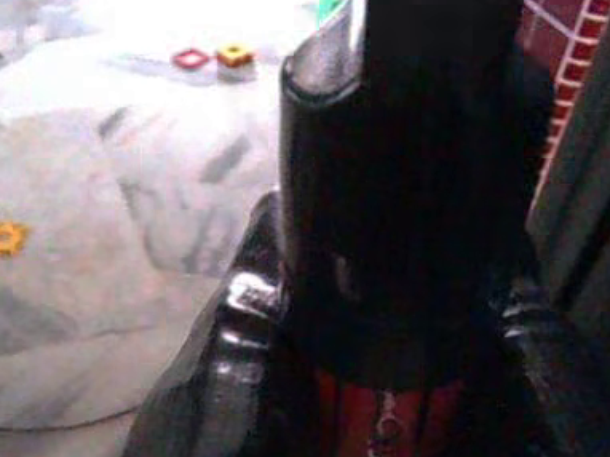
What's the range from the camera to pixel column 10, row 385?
~91.8 cm
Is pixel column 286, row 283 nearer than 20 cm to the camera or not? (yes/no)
yes
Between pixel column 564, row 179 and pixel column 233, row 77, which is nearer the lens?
pixel column 564, row 179
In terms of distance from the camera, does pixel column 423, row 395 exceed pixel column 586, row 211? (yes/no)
no
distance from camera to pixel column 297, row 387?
~7.2 cm
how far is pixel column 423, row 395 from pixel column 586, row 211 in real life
~63.1 cm
